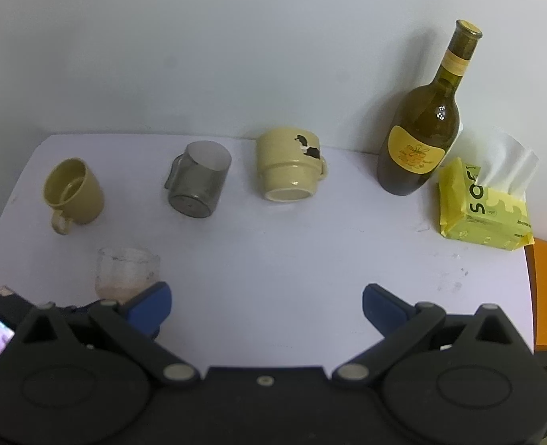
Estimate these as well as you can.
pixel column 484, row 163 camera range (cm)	32
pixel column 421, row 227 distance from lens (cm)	40
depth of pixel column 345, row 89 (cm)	35
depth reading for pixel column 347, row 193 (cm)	42
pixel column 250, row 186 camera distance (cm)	43
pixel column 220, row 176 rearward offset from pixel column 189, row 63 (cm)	6
